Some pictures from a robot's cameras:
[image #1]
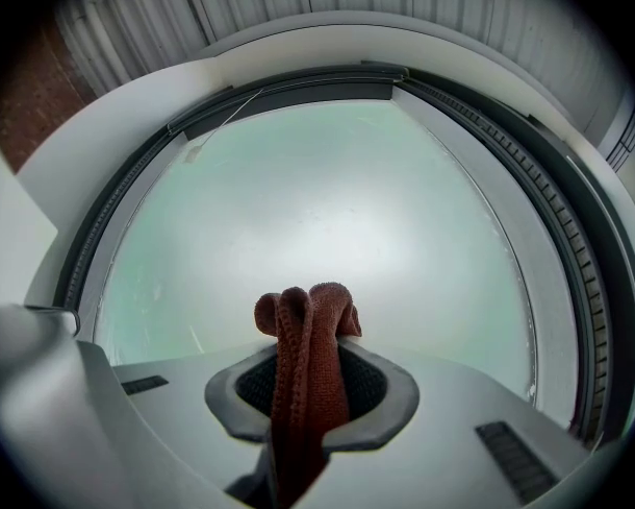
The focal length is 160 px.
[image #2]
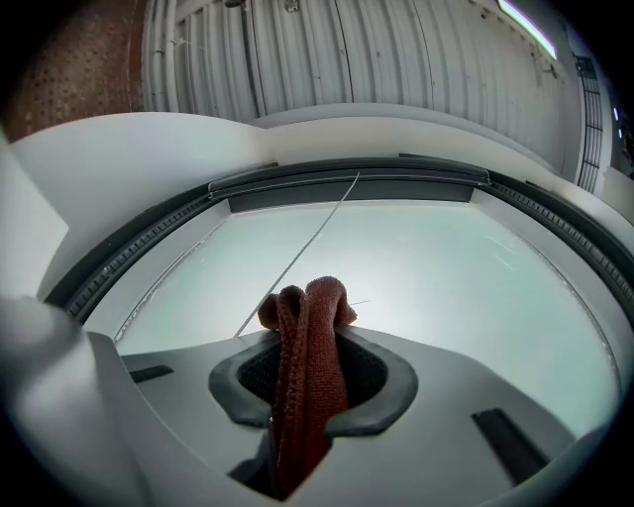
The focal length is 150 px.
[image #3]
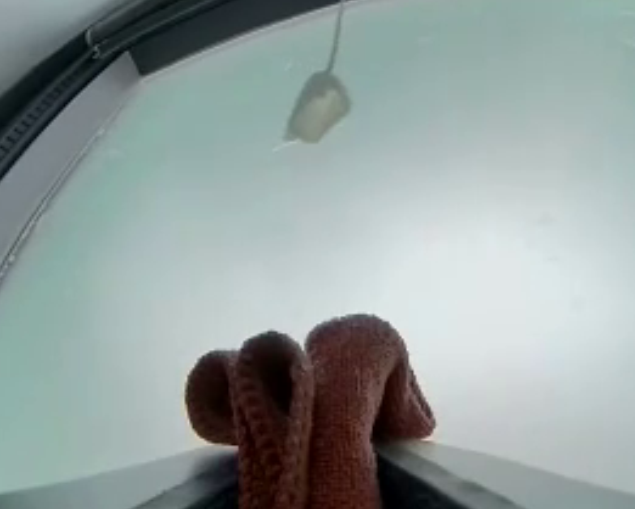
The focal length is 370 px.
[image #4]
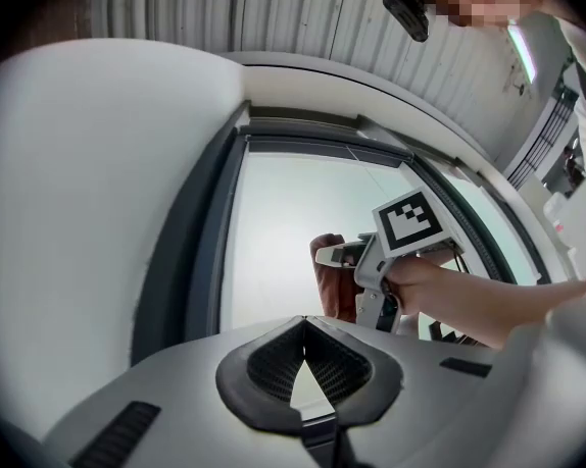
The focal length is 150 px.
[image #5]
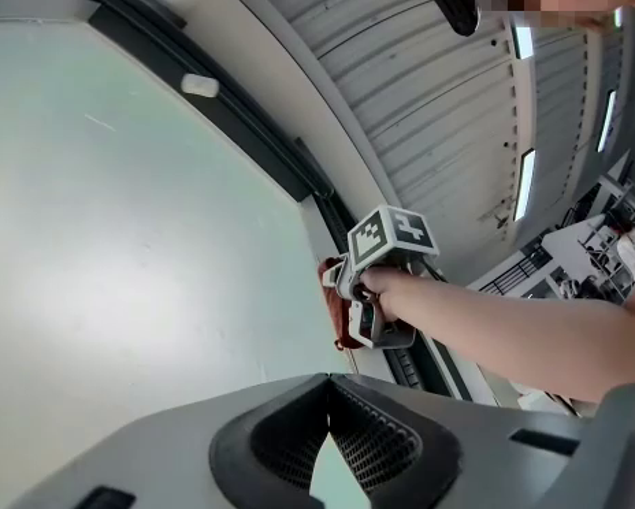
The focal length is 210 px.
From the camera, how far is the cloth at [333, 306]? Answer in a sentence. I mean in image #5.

The picture puts the cloth at [333, 306] at a depth of 32.7 cm.

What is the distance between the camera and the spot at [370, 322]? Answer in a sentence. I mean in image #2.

The camera is separated from the spot at [370, 322] by 12.6 cm.

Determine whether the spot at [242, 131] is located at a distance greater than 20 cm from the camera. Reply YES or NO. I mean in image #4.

YES

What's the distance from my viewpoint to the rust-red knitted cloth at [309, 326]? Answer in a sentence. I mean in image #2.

The z-distance from the camera to the rust-red knitted cloth at [309, 326] is 7.8 cm.

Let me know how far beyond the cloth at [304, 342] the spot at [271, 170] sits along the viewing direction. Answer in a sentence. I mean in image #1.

Relative to the camera, the spot at [271, 170] is deeper than the cloth at [304, 342] by 16.3 cm.

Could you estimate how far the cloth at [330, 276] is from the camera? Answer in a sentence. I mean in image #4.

The range from the camera to the cloth at [330, 276] is 22.2 cm.

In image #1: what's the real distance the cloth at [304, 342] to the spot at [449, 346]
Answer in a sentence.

The Euclidean distance from the cloth at [304, 342] to the spot at [449, 346] measures 12.9 cm.

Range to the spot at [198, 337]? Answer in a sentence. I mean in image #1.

The picture puts the spot at [198, 337] at a depth of 13.2 cm.

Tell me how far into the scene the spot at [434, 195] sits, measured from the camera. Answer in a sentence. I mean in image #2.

From the lens, the spot at [434, 195] is about 33.9 cm away.

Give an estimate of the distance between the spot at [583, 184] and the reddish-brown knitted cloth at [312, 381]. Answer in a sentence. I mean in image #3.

Between the spot at [583, 184] and the reddish-brown knitted cloth at [312, 381], the distance is 16.2 cm.

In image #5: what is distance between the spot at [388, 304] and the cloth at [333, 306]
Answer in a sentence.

The distance of the spot at [388, 304] from the cloth at [333, 306] is about 11.8 cm.

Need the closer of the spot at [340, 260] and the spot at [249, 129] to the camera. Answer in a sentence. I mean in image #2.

For the spot at [340, 260] versus the spot at [249, 129], closer to the camera is the spot at [340, 260].

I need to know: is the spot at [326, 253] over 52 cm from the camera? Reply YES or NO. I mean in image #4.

NO

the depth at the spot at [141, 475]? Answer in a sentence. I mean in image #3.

From the lens, the spot at [141, 475] is about 14.3 cm away.

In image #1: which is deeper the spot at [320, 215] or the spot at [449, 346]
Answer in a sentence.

From the camera's viewpoint, the farther of the spot at [320, 215] and the spot at [449, 346] is the spot at [320, 215].

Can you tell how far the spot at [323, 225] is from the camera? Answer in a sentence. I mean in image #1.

The spot at [323, 225] is at a depth of 17.1 cm.

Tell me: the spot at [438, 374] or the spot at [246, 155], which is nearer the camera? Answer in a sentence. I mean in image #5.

Of the spot at [438, 374] and the spot at [246, 155], the lower depth value goes to the spot at [438, 374].

